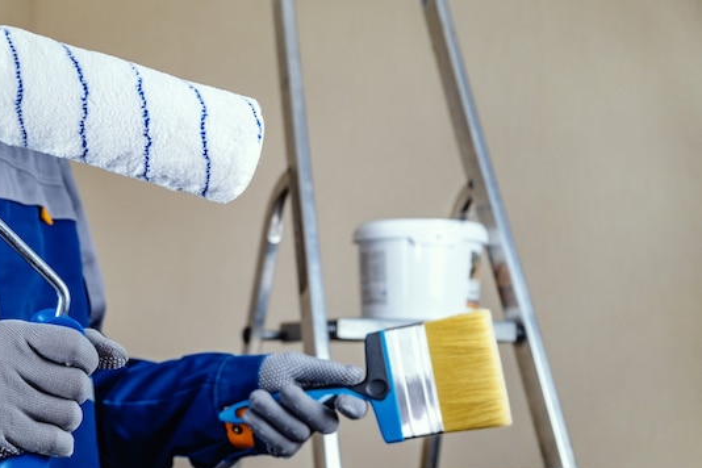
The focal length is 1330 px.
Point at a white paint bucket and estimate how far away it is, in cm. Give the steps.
Location: (420, 267)
Endpoints: (360, 274), (481, 259)
Size in the image = sqrt((481 - 360)^2 + (274 - 259)^2) = 122 px
Physical size ≈ 14.6 cm
Depth = focal length * physical size / size in the image = 1330 * 14.6 / 122 = 159.2 cm
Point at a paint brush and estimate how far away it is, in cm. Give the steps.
Location: (425, 380)
Endpoints: (222, 420), (501, 364)
Size in the image = sqrt((501 - 222)^2 + (420 - 364)^2) = 285 px
Physical size ≈ 26.5 cm
Depth = focal length * physical size / size in the image = 1330 * 26.5 / 285 = 123.7 cm
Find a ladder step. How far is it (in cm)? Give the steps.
Location: (368, 326)
Endpoints: (242, 334), (521, 329)
Size in the image = sqrt((521 - 242)^2 + (334 - 329)^2) = 279 px
Physical size ≈ 31.8 cm
Depth = focal length * physical size / size in the image = 1330 * 31.8 / 279 = 151.6 cm
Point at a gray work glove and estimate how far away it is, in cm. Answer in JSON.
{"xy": [24, 389], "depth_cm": 97.3}
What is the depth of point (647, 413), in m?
2.09
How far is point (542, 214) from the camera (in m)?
2.17
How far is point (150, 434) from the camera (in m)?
1.42
